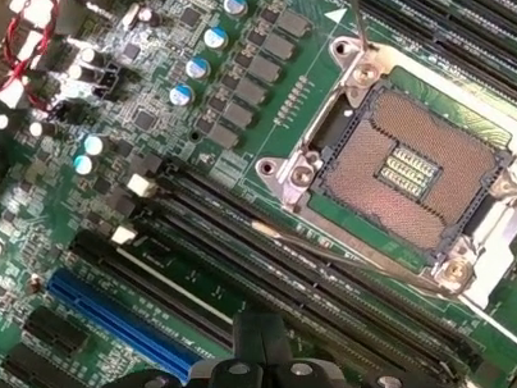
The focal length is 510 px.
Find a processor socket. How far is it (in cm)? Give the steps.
Location: (410, 172)
Opposite edges: (343, 133), (474, 210)
Size in the image = √((474 − 343)² + (210 − 133)²) = 152 px
Physical size ≈ 5.9 cm
Distance = focal length × physical size ÷ size in the image = 510 × 5.9 ÷ 152 = 19.8 cm
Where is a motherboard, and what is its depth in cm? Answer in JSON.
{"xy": [367, 144], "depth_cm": 19.8}
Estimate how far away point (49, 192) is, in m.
0.218
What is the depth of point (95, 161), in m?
0.209
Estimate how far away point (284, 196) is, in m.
0.204
